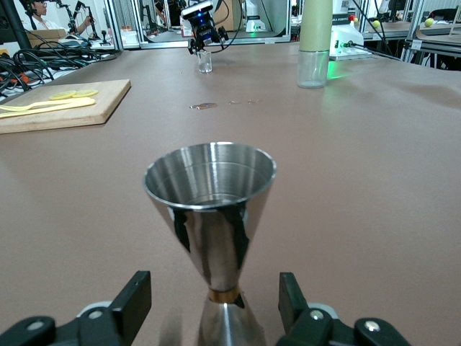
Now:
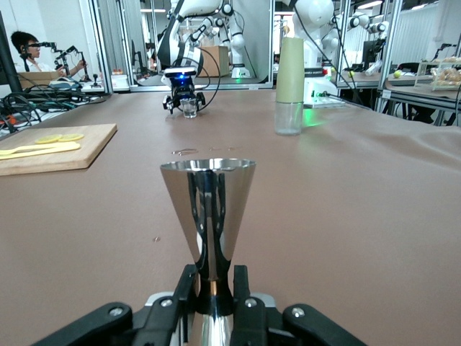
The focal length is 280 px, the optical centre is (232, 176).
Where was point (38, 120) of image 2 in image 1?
[50, 78]
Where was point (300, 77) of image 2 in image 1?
[326, 21]
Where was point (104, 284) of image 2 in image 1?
[132, 235]
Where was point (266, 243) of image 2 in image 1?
[296, 195]
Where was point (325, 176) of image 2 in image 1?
[355, 129]
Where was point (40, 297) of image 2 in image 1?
[70, 246]
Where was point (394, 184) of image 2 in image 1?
[432, 135]
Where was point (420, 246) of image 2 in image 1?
out of view
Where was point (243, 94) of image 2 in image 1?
[259, 48]
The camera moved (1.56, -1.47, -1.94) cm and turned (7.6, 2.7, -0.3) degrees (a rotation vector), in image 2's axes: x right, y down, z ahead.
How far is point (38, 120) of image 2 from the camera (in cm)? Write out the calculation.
In image 1: (50, 78)
Lens distortion: small
Without the rotation = (50, 78) rotated by (-7.6, -2.7, 0.3) degrees = (38, 115)
Parallax in y = 115 - 120 = -5 px, too small to triangulate
Estimated depth ≈ 93.4 cm
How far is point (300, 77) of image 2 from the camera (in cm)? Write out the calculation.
In image 1: (326, 21)
Lens distortion: small
Without the rotation = (326, 21) rotated by (-7.6, -2.7, 0.3) degrees = (307, 69)
Parallax in y = 69 - 77 = -8 px, too small to triangulate
Estimated depth ≈ 69.2 cm
